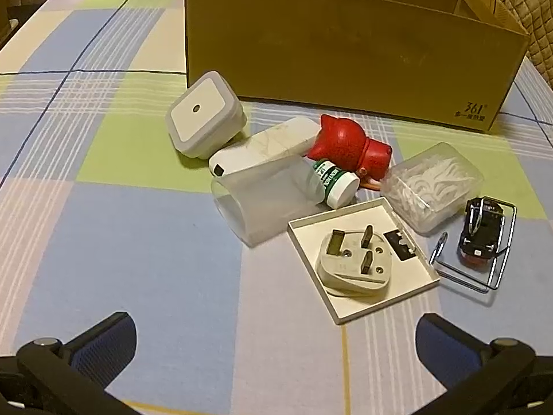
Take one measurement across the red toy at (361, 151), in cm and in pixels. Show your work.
Real size ≈ 6.3 cm
Edges: (318, 134), (389, 162)
Size in the image = sqrt((389 - 318)^2 + (162 - 134)^2) = 76 px
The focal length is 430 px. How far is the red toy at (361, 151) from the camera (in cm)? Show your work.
Distance = focal length * real size / size in the image = 430 * 6.3 / 76 = 35.6 cm
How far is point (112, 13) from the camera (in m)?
0.53
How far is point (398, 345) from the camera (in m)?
0.27
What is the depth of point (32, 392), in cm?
7.9
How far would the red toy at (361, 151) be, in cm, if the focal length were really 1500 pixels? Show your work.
Distance = focal length * real size / size in the image = 1500 * 6.3 / 76 = 124.3 cm
